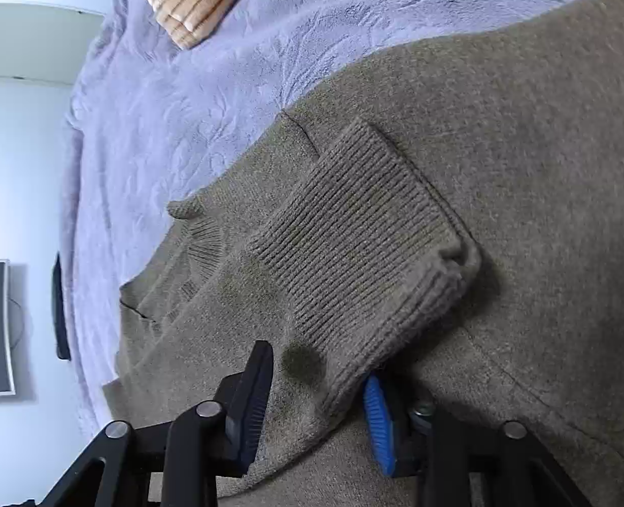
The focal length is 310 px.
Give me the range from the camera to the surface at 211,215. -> 17.4 centimeters
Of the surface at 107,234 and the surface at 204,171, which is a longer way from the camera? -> the surface at 107,234
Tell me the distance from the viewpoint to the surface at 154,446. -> 6.2 centimeters
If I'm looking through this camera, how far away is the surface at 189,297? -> 19.0 centimeters
